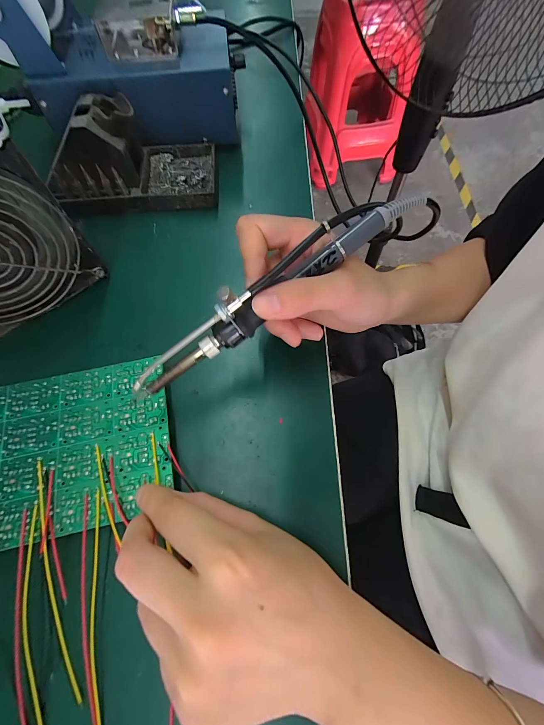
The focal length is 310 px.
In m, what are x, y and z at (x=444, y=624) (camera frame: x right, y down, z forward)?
(0.148, 0.225, 0.266)

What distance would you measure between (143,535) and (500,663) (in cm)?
30.3

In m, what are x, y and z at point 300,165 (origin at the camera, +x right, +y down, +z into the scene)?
(0.031, -0.220, 0.345)

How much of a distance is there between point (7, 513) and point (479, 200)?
1.80 m

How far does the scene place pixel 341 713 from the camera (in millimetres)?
132

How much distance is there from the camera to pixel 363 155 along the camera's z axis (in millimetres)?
1261

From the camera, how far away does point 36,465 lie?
19.3cm

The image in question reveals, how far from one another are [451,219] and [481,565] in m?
1.43

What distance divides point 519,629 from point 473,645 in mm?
39

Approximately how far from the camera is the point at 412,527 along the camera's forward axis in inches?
12.21

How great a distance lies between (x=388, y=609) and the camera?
0.951 feet

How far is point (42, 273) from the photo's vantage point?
228 millimetres

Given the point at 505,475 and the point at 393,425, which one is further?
the point at 393,425

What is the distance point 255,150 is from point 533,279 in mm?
300

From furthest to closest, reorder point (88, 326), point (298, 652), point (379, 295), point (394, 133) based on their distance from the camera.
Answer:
1. point (394, 133)
2. point (88, 326)
3. point (379, 295)
4. point (298, 652)

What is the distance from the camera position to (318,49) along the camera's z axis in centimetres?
117.3

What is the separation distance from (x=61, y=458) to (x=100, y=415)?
0.108 ft

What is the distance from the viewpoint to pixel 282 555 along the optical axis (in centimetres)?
13.8

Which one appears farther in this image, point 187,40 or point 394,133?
point 394,133

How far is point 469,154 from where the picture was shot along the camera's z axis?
1508mm

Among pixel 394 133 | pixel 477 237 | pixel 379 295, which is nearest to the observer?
pixel 379 295

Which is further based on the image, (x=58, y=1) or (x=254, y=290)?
(x=58, y=1)

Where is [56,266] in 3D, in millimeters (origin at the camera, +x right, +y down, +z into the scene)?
(-161, -72, 231)
